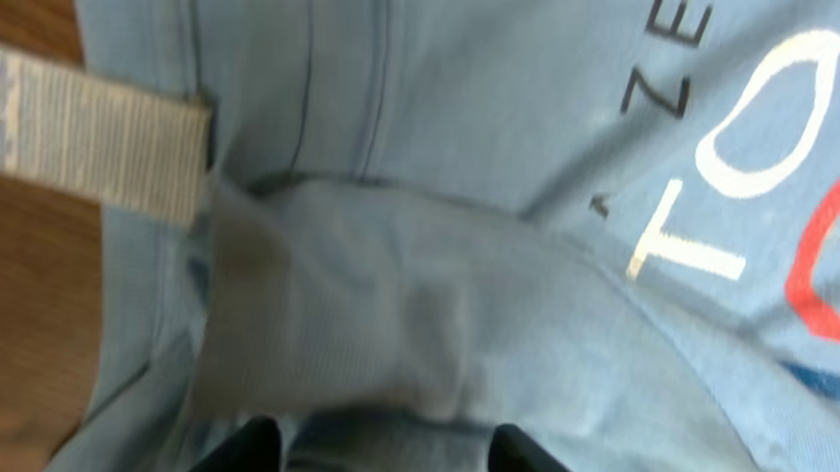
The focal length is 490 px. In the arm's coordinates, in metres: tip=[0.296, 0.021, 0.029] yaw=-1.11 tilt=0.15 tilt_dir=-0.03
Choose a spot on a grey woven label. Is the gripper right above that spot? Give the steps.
Grey woven label: pixel (96, 135)
Where the gripper would land: (374, 354)
Error right in the image ≈ -0.063 m
Error up in the image ≈ 0.055 m
Image right, in the arm's axes = (cos(yaw), sin(yaw)) = (cos(-1.11), sin(-1.11)) = (0.445, -0.896)
Image up, in the arm's axes = (-sin(yaw), cos(yaw)) = (0.896, 0.445)
Move = error right × image right + error up × image up = -0.063 × (0.445, -0.896) + 0.055 × (0.896, 0.445) = (0.021, 0.081) m
Goal = tip + move = (0.296, 0.021) + (0.021, 0.081) = (0.317, 0.102) m
Distance to move = √(0.021² + 0.081²) = 0.084 m
Lined up (within 0.02 m)? 0.084 ≥ 0.02, so no
